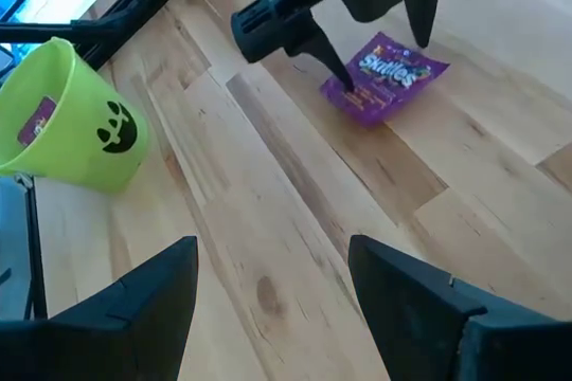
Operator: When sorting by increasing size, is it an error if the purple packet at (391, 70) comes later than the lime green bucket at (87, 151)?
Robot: yes
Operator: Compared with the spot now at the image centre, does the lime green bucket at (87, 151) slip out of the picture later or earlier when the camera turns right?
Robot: earlier
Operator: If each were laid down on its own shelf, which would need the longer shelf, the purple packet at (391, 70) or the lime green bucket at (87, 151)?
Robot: the lime green bucket
